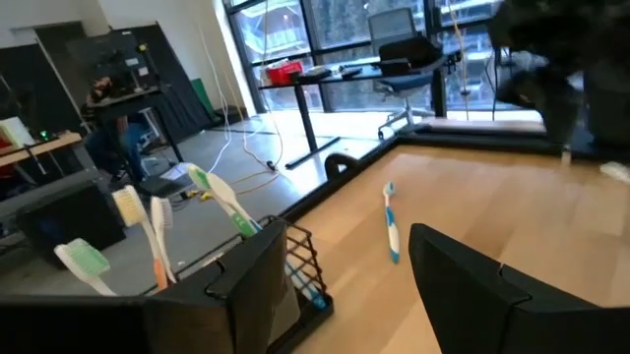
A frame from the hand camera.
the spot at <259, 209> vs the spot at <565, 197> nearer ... the spot at <565, 197>
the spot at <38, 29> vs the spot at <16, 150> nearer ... the spot at <16, 150>
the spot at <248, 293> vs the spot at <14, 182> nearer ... the spot at <248, 293>
